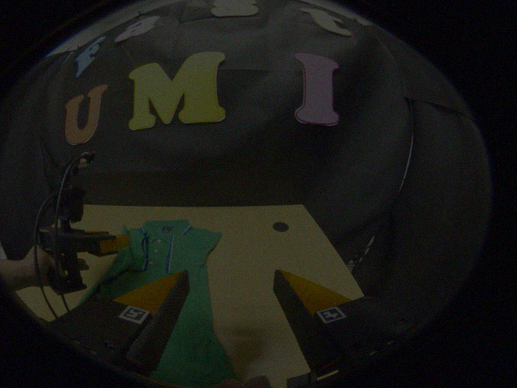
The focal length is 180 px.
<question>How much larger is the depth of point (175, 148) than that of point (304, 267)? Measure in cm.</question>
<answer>8.5</answer>
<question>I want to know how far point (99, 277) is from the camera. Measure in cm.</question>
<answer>23.4</answer>
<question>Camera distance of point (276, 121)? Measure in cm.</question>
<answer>47.9</answer>
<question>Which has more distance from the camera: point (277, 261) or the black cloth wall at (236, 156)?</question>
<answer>black cloth wall at (236, 156)</answer>
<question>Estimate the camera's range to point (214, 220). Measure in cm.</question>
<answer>57.0</answer>
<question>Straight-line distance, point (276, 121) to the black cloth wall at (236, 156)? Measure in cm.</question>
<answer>17.8</answer>
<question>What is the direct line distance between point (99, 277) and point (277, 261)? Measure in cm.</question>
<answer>47.5</answer>
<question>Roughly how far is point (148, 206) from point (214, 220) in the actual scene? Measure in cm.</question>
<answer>30.3</answer>
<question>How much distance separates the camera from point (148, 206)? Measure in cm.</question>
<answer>60.0</answer>
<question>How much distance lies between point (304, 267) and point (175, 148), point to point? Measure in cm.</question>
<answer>54.7</answer>
